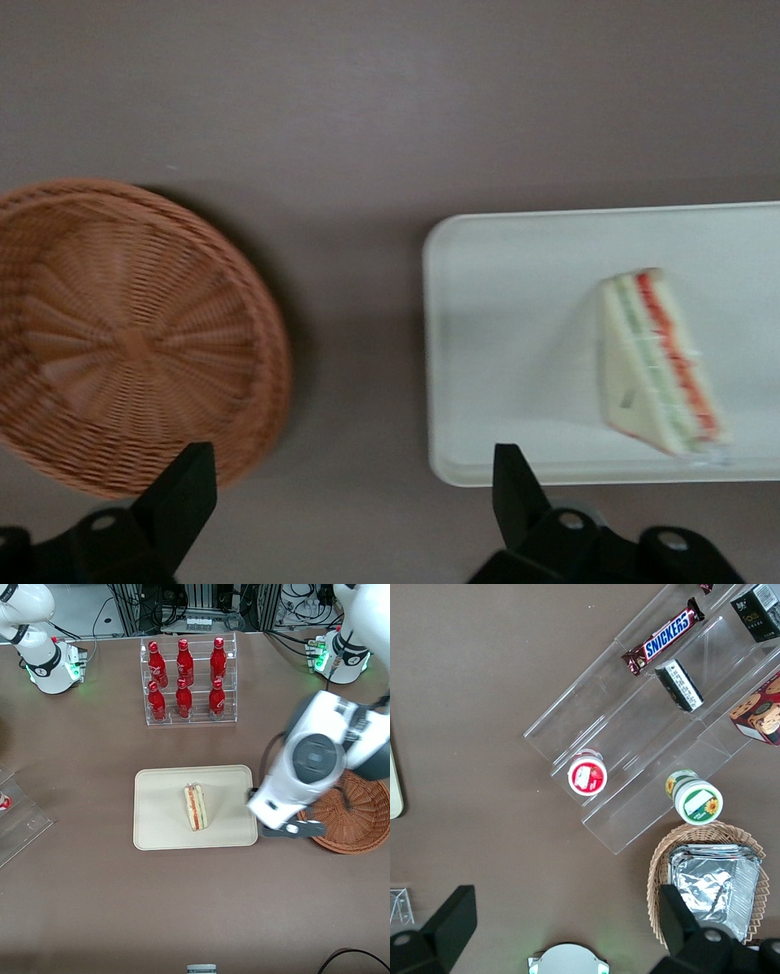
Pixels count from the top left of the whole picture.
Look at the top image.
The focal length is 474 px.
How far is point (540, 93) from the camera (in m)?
0.37
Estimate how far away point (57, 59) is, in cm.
37.3
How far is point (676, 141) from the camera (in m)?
0.37
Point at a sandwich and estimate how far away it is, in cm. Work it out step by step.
Location: (659, 367)
Endpoints: (610, 279), (678, 456)
Span in pixels = sqrt((678 - 610)^2 + (456 - 279)^2) = 190 px
True span ≈ 14.9 cm
Depth = focal length * true span / span in pixels = 474 * 14.9 / 190 = 37.2 cm
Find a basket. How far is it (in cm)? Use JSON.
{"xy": [123, 341], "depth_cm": 42.9}
